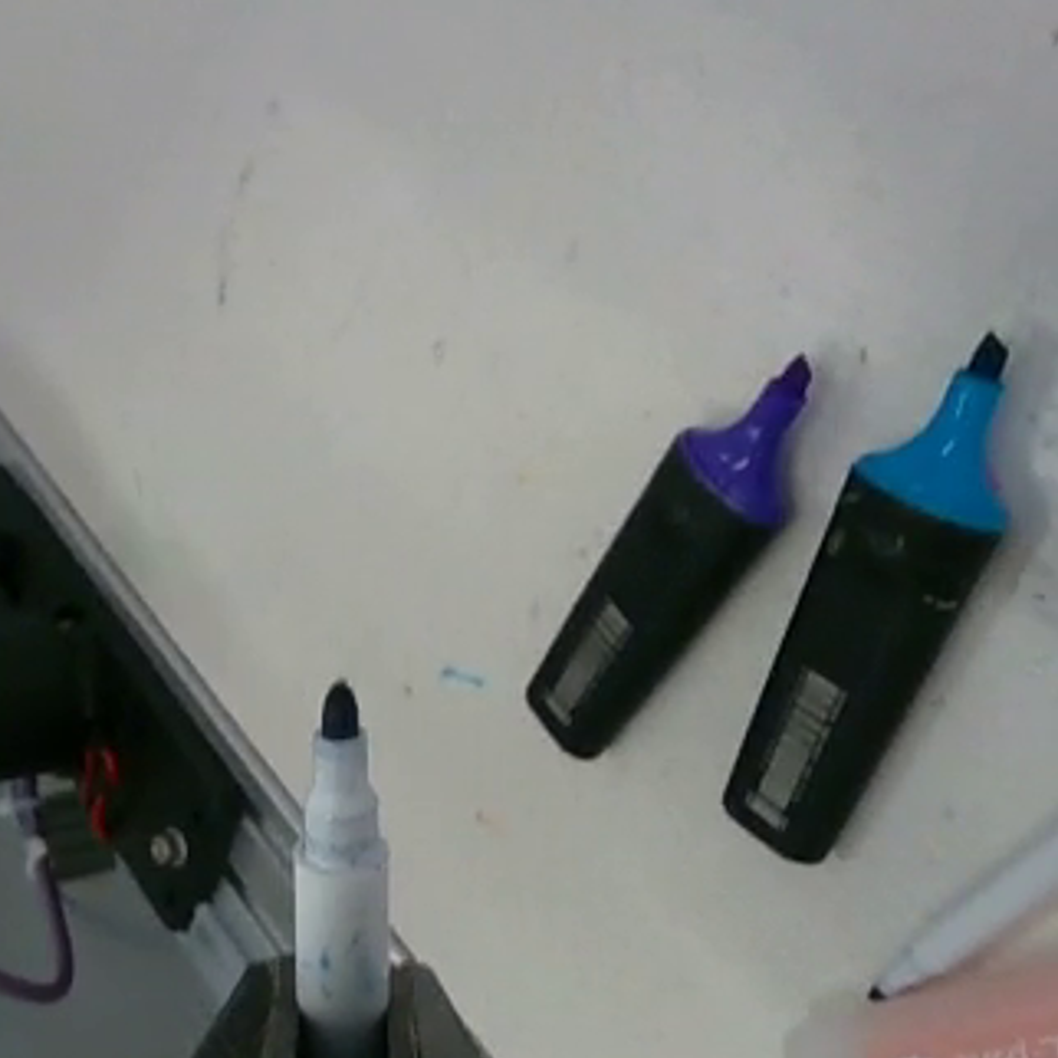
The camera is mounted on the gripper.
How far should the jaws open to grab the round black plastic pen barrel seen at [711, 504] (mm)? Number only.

24

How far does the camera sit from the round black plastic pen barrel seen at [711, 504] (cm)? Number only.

23.8

